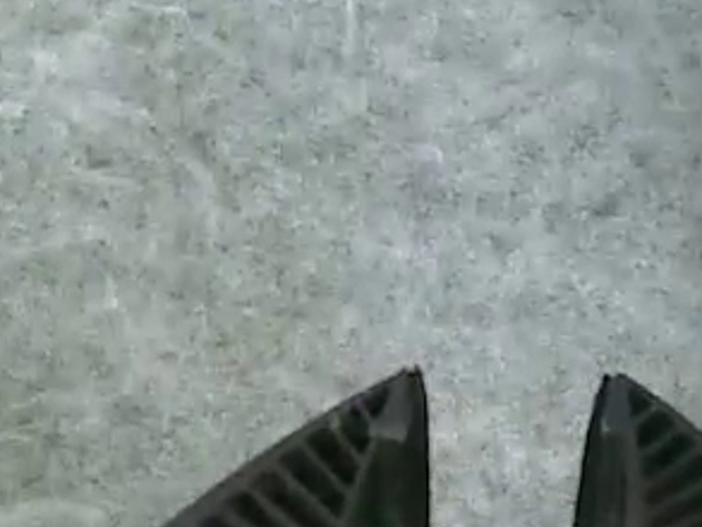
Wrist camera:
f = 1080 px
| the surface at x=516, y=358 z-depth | 21.1 centimetres |
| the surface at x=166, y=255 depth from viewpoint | 23.0 centimetres |
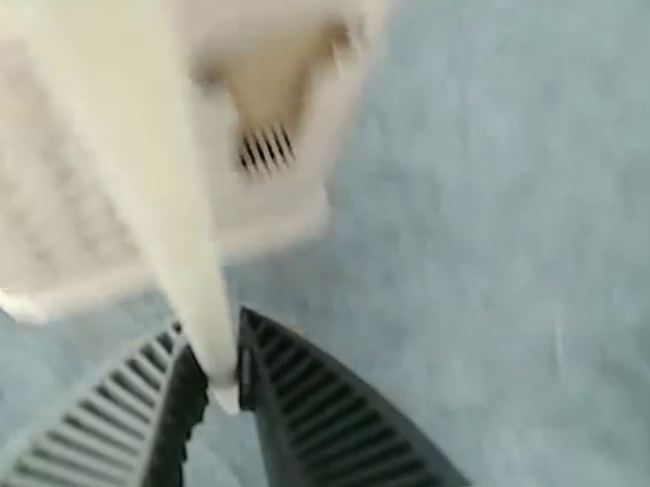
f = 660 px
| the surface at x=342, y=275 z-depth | 25.3 centimetres |
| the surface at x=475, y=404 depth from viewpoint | 24.4 centimetres |
